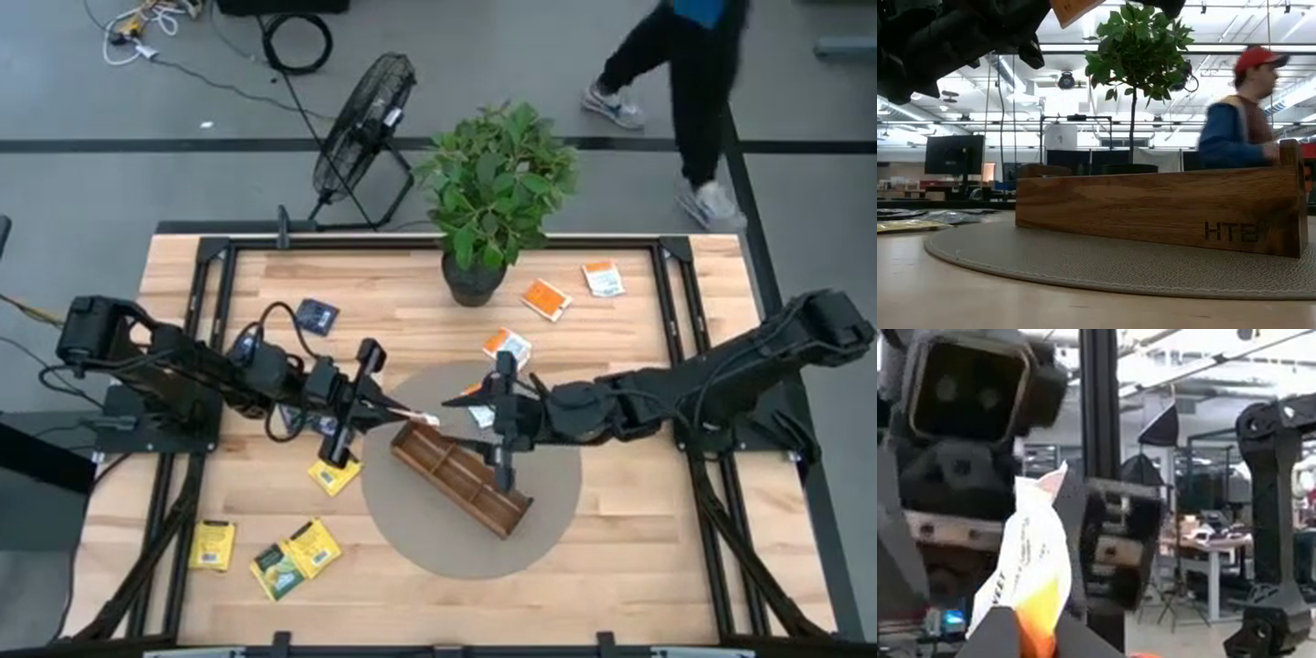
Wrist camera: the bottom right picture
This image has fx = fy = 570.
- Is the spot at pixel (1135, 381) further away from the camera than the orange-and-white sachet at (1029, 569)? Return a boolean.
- True
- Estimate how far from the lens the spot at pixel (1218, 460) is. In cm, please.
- 558.2 cm.
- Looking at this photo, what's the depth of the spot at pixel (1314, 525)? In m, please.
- 5.654 m.
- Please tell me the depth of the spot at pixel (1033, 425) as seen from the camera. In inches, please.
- 9.9 in.
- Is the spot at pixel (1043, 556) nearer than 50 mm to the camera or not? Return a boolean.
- False
